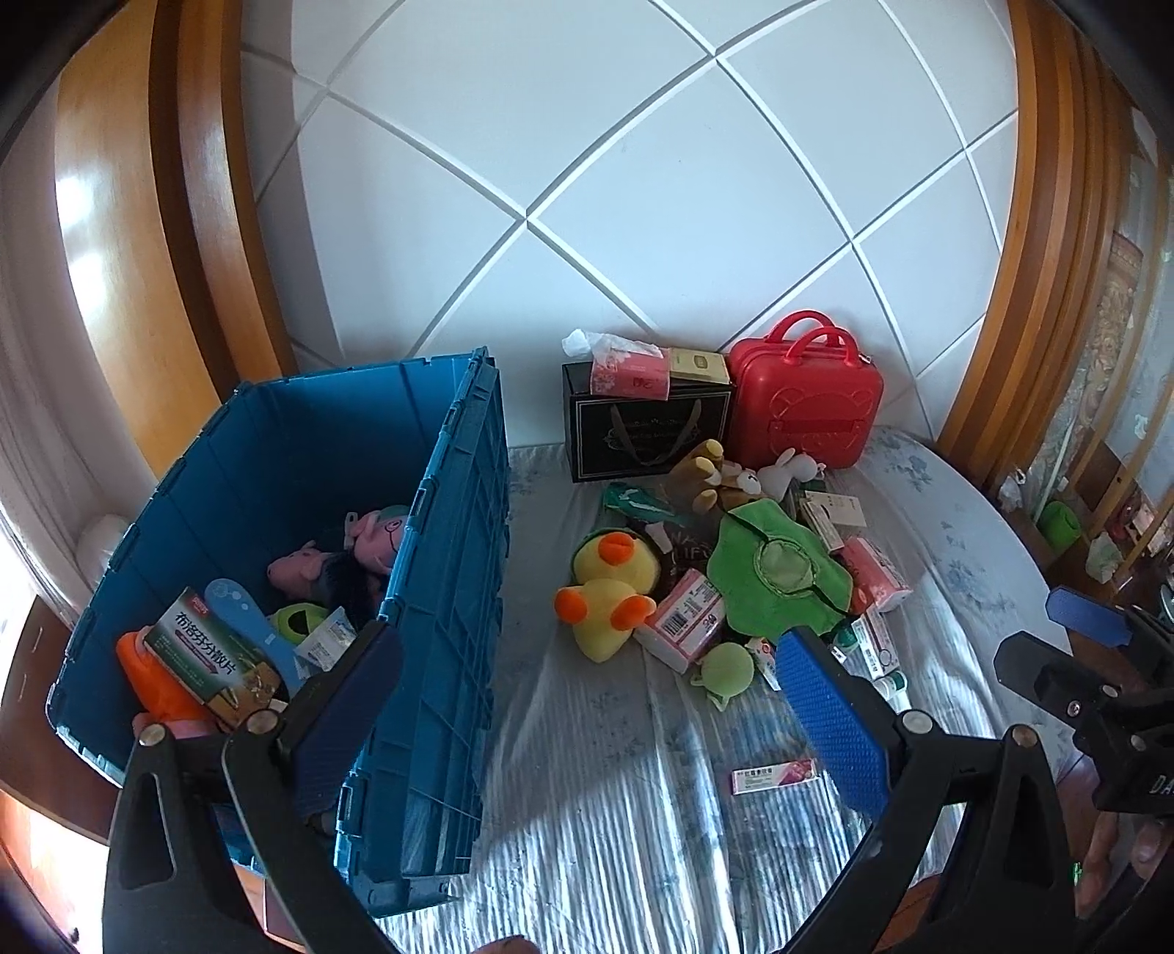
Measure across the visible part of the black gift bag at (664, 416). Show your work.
Actual span: about 28.3 cm
Opposite edges: (564, 423), (730, 413)
Span in pixels = sqrt((730 - 564)^2 + (423 - 413)^2) = 166 px
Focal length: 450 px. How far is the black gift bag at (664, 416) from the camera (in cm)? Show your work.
Distance = focal length * actual span / span in pixels = 450 * 28.3 / 166 = 76.7 cm
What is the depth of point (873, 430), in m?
0.928
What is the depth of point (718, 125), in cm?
50.2
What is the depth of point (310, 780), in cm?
6.0
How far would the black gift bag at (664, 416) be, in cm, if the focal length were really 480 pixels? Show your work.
Distance = focal length * actual span / span in pixels = 480 * 28.3 / 166 = 81.8 cm
